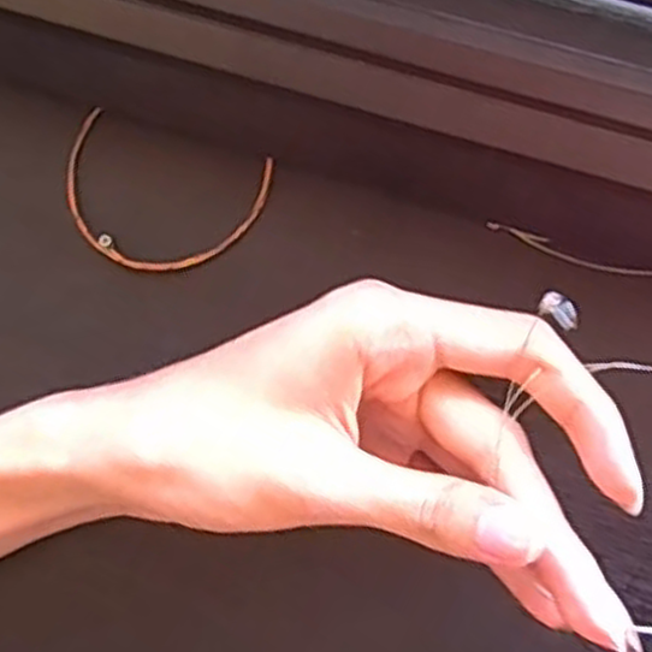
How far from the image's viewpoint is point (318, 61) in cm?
26.1

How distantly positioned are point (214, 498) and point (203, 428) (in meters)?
0.018

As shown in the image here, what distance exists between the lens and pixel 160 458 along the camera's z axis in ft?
0.780

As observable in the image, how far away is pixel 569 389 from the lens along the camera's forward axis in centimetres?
23.3

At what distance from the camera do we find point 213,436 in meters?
0.239

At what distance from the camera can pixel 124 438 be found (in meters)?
0.244

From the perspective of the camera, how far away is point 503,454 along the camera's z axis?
0.779 feet

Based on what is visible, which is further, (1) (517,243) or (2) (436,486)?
(1) (517,243)

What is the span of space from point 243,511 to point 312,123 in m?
0.129

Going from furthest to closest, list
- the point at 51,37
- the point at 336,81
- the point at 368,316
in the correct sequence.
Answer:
the point at 51,37 > the point at 336,81 > the point at 368,316

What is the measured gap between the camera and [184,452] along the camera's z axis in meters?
0.238

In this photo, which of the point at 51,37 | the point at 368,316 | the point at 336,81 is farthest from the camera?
the point at 51,37

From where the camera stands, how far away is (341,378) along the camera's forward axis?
0.788 feet

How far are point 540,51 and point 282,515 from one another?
14.3 cm

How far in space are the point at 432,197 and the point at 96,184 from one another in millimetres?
118

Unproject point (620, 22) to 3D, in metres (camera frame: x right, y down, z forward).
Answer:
(0.086, -0.088, 0.258)

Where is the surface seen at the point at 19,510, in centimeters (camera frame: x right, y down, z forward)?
(-8.6, 5.2, 25.8)

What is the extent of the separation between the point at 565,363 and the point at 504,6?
0.345 ft

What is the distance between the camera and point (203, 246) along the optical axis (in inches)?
12.15

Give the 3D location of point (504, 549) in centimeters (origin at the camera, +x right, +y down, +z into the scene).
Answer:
(4.4, 5.4, 22.4)

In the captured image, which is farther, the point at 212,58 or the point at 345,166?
the point at 345,166

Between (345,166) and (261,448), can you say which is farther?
(345,166)

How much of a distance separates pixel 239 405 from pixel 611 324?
13.5 cm
